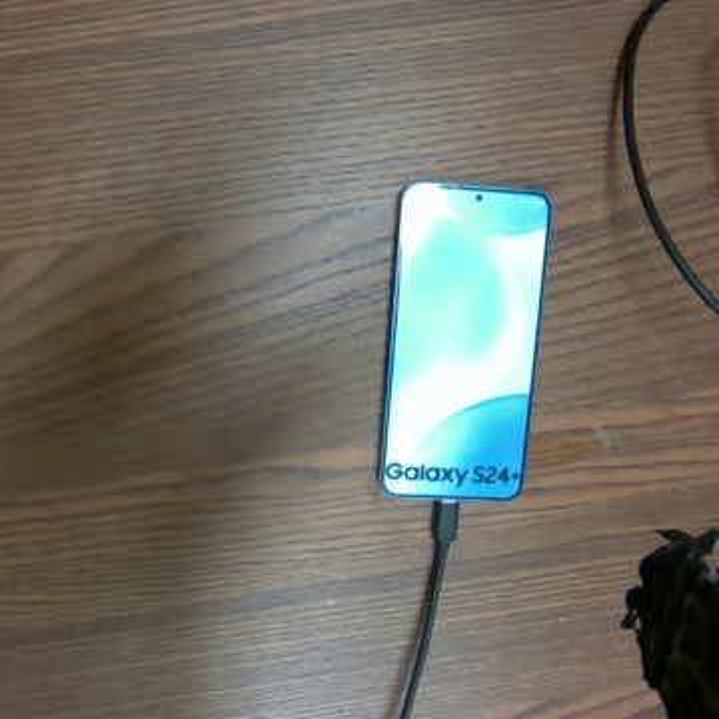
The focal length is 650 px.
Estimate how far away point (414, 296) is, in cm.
32.2
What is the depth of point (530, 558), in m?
0.352
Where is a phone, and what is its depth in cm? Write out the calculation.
Position in the image: (472, 252)
Opposite edges: (451, 498), (477, 186)
Size in the image = sqrt((477 - 451)^2 + (498 - 186)^2) = 313 px
Physical size: about 15.8 cm
Distance from the camera = focal length * physical size / size in the image = 650 * 15.8 / 313 = 32.8 cm
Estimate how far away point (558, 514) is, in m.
0.350
